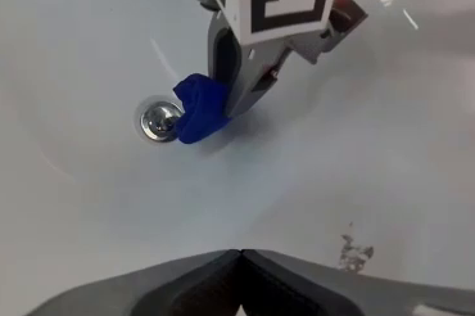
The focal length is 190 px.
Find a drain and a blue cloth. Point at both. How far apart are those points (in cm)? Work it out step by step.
Drain: pixel (158, 120), depth ~ 27.7 cm
Blue cloth: pixel (200, 94), depth ~ 19.6 cm
Gap across the image ~ 8.4 cm
Depth gap = 27.7 - 19.6 = 8.1 cm
Straight-line distance = sqrt(gap across the image**2 + depth gap**2) = sqrt(8.4**2 + 8.1**2) = 11.7 cm
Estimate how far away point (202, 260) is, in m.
0.089
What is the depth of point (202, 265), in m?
0.082
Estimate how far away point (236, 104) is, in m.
0.190
